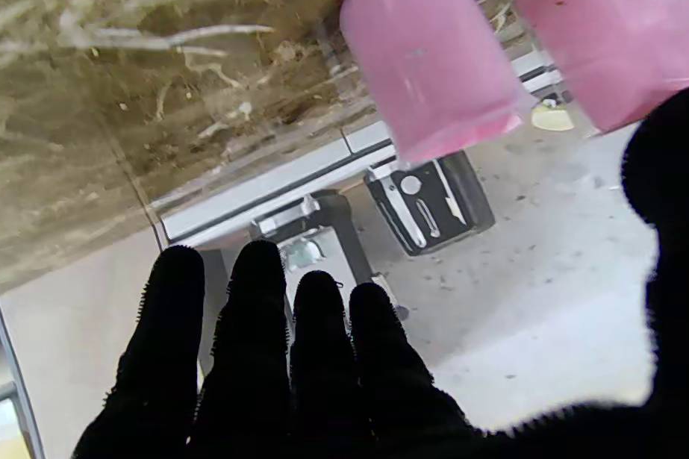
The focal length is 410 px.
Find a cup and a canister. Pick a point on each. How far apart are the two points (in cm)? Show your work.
Cup: at (430, 54), depth: about 16.9 cm
Canister: at (613, 23), depth: about 19.2 cm
Difference in the image plane: about 9.6 cm
Depth difference = 19.2 - 16.9 = 2.3 cm
Total distance = sqrt(difference in the image plane^2 + depth difference^2) = sqrt(9.6^2 + 2.3^2) = 9.9 cm
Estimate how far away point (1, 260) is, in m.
0.354
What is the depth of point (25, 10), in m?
0.120
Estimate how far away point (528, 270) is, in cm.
41.0
